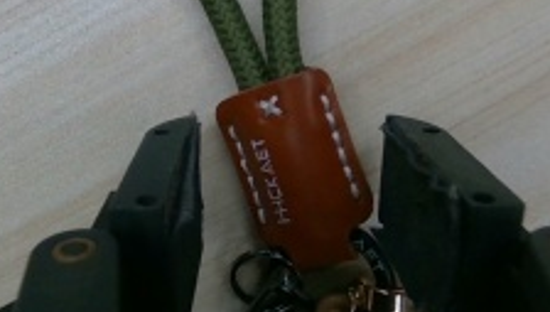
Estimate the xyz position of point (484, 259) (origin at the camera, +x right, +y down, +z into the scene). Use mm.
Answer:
(28, 14, 73)

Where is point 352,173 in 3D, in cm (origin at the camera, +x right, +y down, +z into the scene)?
(1.5, 0.3, 10.8)

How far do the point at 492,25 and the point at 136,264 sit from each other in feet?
0.308

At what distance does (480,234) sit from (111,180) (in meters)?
0.079

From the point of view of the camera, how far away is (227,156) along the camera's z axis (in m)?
0.121

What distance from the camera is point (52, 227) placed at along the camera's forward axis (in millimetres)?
119

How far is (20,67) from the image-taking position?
0.375ft

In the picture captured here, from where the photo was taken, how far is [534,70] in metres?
0.122

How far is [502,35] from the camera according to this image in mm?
120

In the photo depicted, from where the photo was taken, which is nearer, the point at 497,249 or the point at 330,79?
the point at 497,249

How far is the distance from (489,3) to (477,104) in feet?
0.074

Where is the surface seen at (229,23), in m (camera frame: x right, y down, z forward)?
(-0.010, -0.028, 0.112)

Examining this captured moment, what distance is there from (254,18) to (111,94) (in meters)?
0.036

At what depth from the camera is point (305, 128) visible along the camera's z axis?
0.110m

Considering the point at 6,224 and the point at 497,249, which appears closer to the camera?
the point at 497,249

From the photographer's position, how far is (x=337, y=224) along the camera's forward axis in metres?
0.110

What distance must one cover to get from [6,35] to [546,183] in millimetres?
126

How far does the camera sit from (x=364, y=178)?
11.1 cm

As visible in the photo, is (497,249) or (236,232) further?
(236,232)

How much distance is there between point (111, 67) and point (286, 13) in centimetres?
4.0

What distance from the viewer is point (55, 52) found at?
114mm
